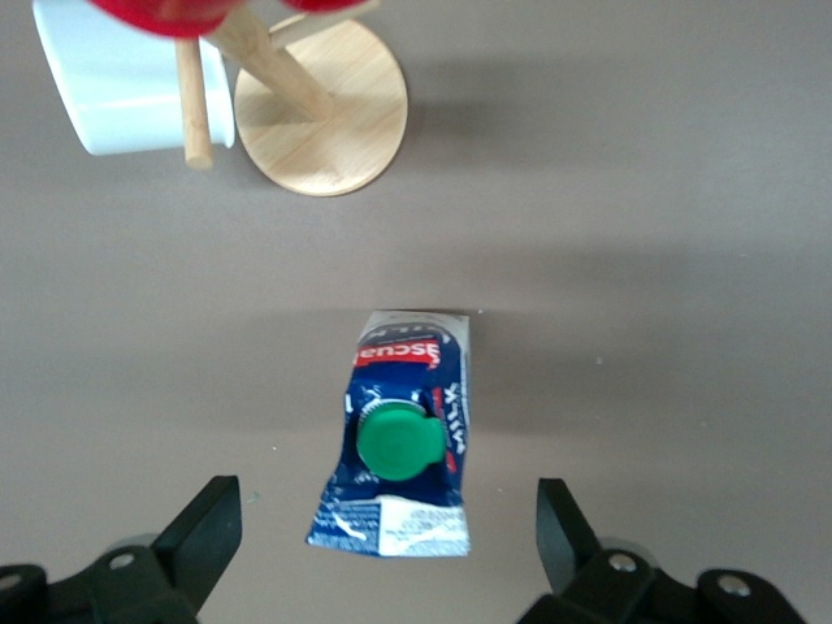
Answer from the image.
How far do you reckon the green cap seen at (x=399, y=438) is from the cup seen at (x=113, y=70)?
Somewhere around 7.7 inches.

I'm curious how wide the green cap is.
Close to 1.4 inches.

